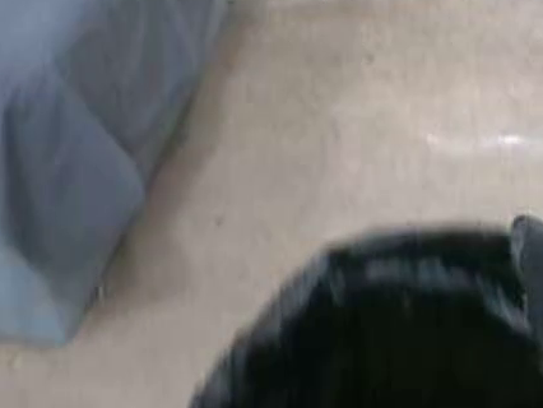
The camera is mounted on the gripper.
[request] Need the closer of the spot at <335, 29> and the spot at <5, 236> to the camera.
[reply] The spot at <5, 236>.
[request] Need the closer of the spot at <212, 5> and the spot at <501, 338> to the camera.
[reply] The spot at <501, 338>.
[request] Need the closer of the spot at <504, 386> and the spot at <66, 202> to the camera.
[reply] The spot at <504, 386>.
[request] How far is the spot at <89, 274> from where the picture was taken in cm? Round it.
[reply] ~73 centimeters.
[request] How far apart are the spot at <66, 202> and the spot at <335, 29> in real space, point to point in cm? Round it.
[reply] ~67 centimeters.
